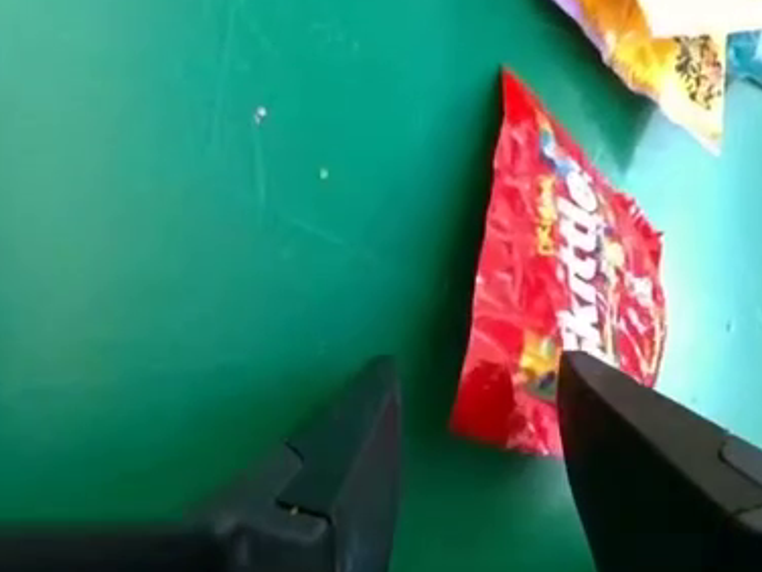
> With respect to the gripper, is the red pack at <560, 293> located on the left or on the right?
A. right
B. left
A.
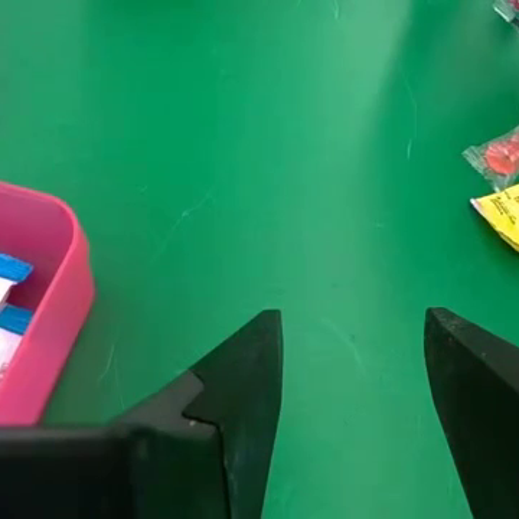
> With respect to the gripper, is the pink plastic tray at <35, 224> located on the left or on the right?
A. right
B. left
B.
